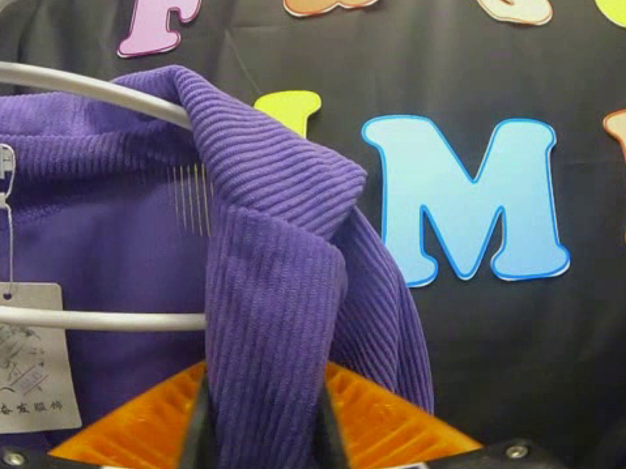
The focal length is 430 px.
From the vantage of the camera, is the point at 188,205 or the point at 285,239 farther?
the point at 188,205

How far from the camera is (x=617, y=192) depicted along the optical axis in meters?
0.60

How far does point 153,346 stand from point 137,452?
0.08 metres

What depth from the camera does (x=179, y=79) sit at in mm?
134

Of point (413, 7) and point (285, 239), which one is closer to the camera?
point (285, 239)

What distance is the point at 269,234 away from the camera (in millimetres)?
122

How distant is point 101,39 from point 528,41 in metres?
0.98

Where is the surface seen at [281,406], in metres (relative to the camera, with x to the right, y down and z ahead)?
(-0.008, 0.059, 0.116)

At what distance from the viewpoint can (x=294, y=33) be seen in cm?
74.7

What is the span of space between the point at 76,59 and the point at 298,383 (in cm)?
106.8

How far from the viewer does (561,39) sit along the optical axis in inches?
25.45

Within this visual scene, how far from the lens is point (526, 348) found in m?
0.60

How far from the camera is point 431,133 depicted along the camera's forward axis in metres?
0.66

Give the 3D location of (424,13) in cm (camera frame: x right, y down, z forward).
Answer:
(23.7, -48.3, 70.3)

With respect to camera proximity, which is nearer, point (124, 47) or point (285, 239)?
point (285, 239)

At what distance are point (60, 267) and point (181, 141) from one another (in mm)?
79

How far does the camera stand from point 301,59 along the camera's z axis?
735 millimetres
